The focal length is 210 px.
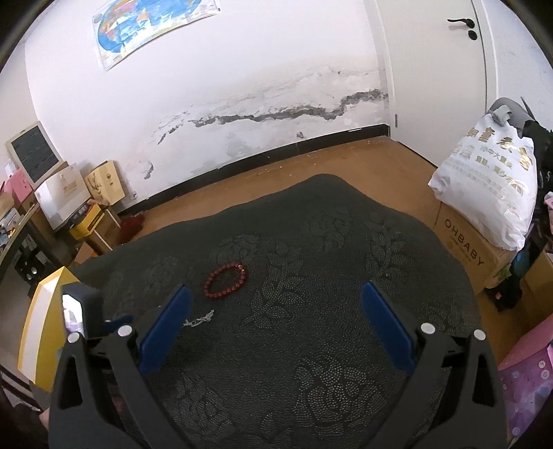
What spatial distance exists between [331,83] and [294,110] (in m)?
0.356

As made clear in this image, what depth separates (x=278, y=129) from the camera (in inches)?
55.92

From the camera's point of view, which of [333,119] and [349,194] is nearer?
[349,194]

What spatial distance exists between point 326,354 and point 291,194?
31.2cm

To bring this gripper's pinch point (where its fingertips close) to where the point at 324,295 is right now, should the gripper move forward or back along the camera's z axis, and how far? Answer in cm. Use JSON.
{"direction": "forward", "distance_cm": 12.3}

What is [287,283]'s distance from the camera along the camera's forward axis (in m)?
0.281

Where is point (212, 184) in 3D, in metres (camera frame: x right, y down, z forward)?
(-0.507, -0.319, 1.568)

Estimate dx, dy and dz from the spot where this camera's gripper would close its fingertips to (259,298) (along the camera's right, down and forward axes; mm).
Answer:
(-27, 62, 144)

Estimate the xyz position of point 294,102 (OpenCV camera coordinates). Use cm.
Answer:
(11.7, -87.3, 130.4)

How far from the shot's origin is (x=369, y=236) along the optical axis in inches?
11.86

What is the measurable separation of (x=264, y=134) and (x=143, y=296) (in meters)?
1.369

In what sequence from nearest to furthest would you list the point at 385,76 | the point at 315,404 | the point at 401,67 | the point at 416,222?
the point at 315,404 < the point at 416,222 < the point at 401,67 < the point at 385,76

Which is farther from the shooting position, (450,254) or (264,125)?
(264,125)

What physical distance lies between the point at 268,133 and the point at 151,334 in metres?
1.541

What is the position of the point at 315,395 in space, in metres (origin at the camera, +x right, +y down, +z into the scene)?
(0.038, 0.176, 0.164)

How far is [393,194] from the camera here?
3.271 feet

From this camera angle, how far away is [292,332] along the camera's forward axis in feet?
0.746

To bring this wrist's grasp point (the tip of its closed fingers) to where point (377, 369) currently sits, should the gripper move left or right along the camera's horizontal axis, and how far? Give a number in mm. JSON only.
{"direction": "right", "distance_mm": 103}

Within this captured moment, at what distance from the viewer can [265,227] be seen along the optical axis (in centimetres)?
37.6

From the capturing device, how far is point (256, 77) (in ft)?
3.781

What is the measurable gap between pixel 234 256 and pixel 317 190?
0.692 feet

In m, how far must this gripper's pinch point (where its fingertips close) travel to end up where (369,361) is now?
0.152

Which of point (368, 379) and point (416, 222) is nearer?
point (368, 379)

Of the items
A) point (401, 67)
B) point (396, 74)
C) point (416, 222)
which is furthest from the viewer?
point (396, 74)

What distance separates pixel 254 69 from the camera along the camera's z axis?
1111mm

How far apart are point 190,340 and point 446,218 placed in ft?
2.728

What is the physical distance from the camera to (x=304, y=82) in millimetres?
1213
